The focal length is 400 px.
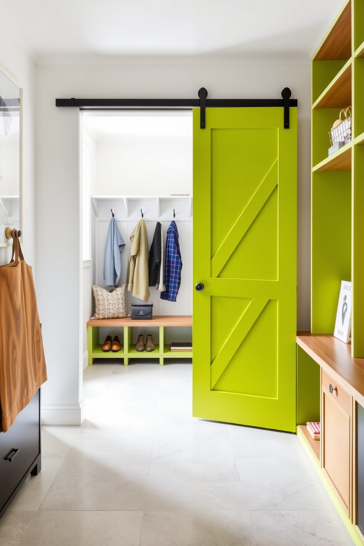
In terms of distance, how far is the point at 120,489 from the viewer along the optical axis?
2.04 metres

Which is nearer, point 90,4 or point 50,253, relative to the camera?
point 90,4

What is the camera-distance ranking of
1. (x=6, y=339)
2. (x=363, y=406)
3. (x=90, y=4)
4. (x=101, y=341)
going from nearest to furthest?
(x=363, y=406) < (x=6, y=339) < (x=90, y=4) < (x=101, y=341)

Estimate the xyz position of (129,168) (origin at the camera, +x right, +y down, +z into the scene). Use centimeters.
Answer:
(-63, -126, 485)

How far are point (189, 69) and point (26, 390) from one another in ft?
7.44

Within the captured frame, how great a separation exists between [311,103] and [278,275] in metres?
1.16

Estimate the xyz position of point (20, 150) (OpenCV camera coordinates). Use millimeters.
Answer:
(-990, -747, 2469)

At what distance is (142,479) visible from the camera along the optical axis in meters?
2.13

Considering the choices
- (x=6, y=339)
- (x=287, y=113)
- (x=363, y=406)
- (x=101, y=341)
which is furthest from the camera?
(x=101, y=341)

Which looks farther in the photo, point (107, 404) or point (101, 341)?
point (101, 341)

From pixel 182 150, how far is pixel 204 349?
9.44 feet

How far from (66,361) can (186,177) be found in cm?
282

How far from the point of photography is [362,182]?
1.89m

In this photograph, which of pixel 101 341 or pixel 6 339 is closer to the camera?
pixel 6 339

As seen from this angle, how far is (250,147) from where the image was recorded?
8.89 feet

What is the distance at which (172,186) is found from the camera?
4859 mm

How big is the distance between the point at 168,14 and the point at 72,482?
2.60 meters

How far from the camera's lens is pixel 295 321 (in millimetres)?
2678

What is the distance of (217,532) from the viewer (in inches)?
67.6

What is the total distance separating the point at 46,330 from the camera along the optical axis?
2834 millimetres

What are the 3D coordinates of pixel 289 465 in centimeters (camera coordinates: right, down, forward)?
(61, 109, 228)

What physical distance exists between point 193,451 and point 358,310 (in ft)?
4.23

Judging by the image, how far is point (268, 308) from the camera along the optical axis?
2721mm
